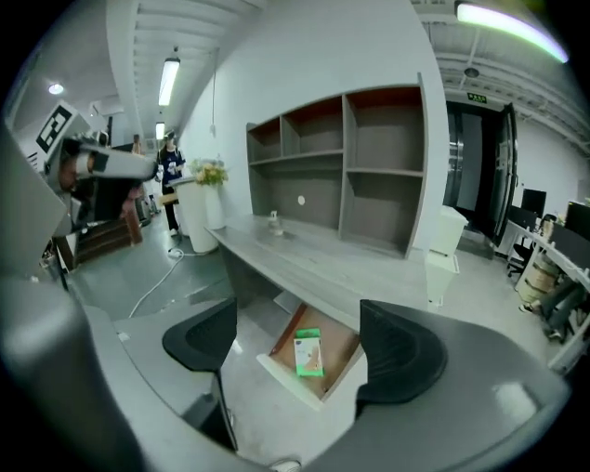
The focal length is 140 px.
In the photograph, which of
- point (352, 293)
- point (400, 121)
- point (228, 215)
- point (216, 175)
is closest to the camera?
point (352, 293)

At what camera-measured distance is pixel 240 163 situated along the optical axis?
3.510ft

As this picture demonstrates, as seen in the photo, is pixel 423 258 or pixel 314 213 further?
pixel 314 213

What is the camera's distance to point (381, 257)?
0.396 m

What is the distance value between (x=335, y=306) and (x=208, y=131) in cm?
217.1

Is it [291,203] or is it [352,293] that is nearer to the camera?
[352,293]

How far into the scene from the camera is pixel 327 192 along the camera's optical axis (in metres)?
0.633

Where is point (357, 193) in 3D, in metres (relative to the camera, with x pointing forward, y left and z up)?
(0.532, -0.256, 0.174)

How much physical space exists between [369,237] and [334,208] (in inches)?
8.01

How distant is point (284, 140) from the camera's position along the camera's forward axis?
0.570 meters

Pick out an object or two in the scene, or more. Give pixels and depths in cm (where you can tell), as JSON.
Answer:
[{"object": "green box", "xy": [308, 354], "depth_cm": 30.4}, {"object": "drawer", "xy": [281, 374]}]

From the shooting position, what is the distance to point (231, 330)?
0.071 m

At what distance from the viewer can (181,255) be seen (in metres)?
1.242

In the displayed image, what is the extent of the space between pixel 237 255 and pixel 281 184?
0.544 meters

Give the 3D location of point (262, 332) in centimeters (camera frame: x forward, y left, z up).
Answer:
(86.8, 23.1, -68.1)

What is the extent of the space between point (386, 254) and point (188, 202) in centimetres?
151.0

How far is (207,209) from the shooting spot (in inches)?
25.92

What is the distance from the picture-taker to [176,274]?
985 mm
